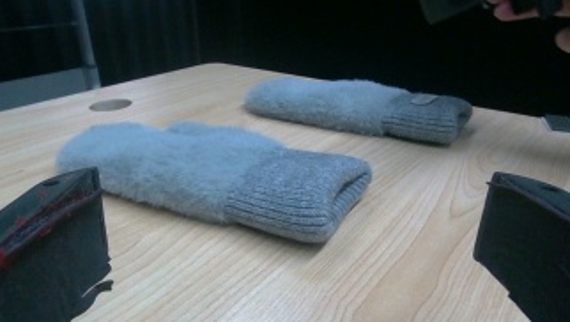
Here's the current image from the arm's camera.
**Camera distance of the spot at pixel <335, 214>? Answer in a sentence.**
The depth of the spot at pixel <335, 214> is 0.214 metres.

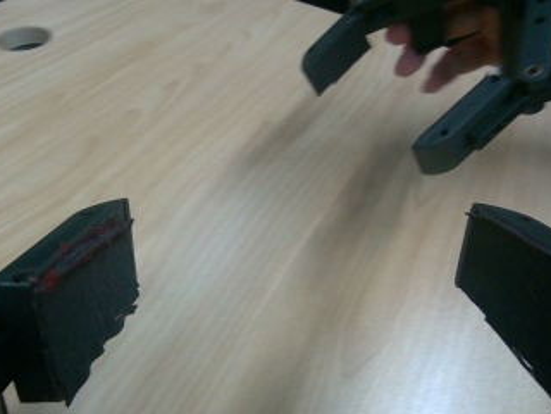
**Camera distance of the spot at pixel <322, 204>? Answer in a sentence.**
The depth of the spot at pixel <322, 204> is 0.248 metres.

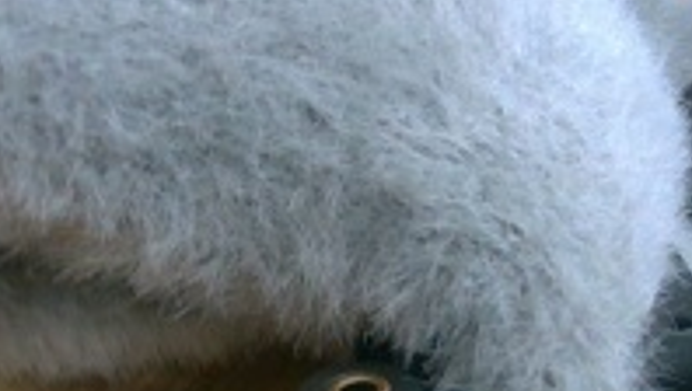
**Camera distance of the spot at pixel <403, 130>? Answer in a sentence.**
The depth of the spot at pixel <403, 130> is 0.077 metres.

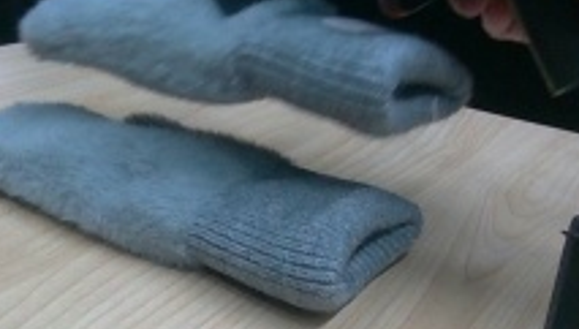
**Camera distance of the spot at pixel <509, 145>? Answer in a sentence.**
The depth of the spot at pixel <509, 145> is 0.411 metres.

